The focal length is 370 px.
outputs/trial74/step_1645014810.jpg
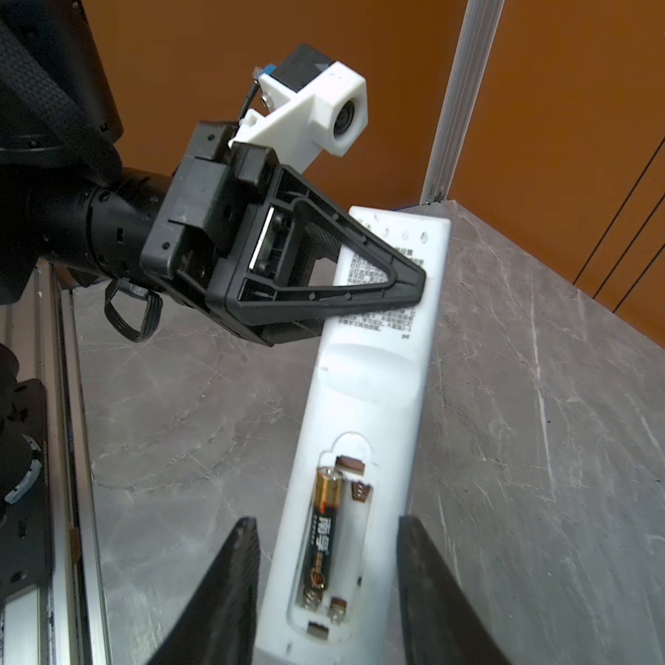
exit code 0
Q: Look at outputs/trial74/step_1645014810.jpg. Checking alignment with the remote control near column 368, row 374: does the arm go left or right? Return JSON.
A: {"estimate": "right"}
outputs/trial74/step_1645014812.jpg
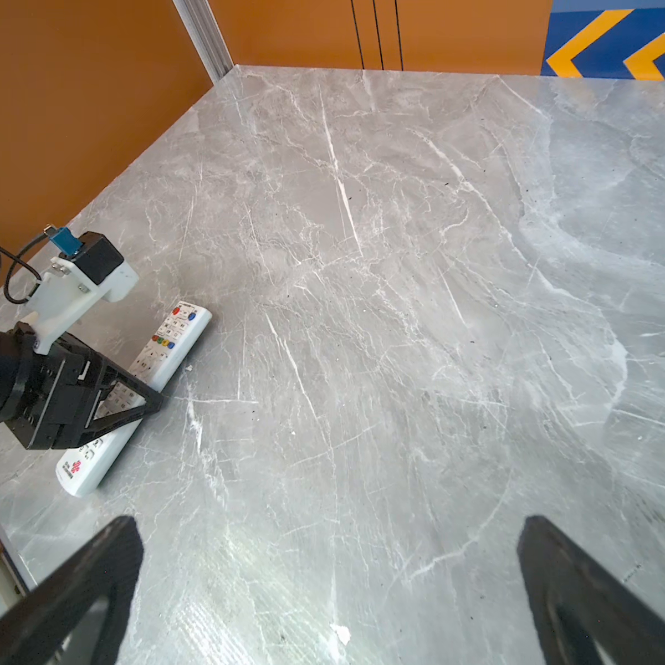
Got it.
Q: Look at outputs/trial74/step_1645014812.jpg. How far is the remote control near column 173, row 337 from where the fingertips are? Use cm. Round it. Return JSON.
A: {"estimate_cm": 32}
